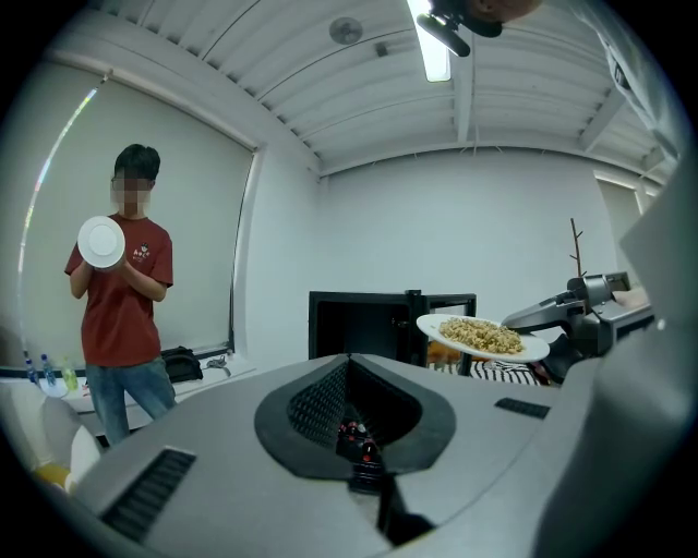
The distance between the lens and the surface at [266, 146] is 1.39 m.
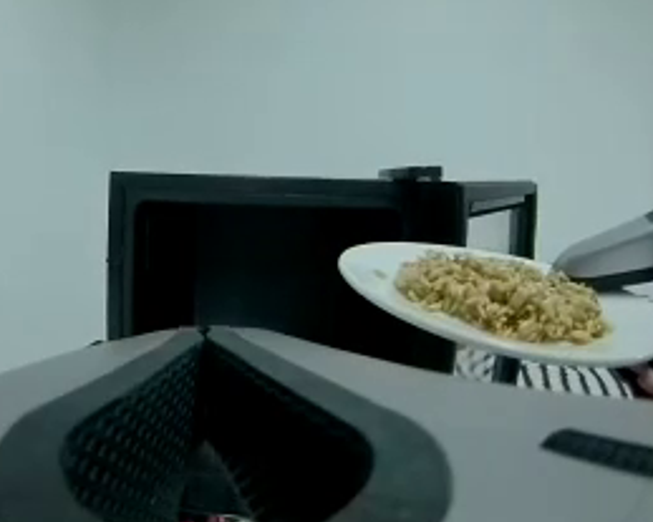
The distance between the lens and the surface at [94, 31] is 1.40 m.
